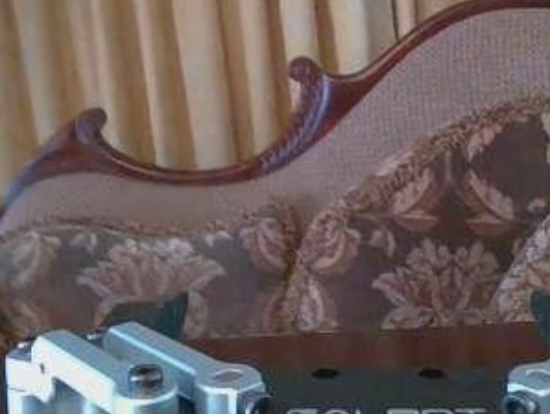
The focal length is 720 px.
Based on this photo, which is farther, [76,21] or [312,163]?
[76,21]

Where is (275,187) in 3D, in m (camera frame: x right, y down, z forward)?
(0.005, -0.051, 1.797)

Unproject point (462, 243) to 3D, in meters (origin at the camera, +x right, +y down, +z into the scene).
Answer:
(0.385, 0.072, 1.473)

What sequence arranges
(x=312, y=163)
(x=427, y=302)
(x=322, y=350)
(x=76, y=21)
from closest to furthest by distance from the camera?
(x=322, y=350) < (x=427, y=302) < (x=312, y=163) < (x=76, y=21)

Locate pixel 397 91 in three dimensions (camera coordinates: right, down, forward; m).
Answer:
(0.297, -0.279, 1.711)

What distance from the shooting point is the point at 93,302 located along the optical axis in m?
1.638

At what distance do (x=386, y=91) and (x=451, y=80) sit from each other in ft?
0.527

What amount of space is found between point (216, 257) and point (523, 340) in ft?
3.662

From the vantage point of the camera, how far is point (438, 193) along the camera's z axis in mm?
1490

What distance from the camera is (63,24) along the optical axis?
2.374 m

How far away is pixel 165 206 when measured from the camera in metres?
1.825

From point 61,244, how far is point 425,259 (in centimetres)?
80.8

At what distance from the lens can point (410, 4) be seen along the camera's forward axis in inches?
85.75

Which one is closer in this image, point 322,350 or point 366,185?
point 322,350

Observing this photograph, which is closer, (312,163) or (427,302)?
(427,302)

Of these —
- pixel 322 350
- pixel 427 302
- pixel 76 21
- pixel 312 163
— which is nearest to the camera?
pixel 322 350

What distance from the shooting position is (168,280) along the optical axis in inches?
64.43

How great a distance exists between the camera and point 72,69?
2419 mm

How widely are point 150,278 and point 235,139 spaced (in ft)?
2.755

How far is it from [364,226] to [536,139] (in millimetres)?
396

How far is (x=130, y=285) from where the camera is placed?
163.8 cm

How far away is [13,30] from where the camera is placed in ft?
7.865

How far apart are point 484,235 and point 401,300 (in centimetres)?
21.5
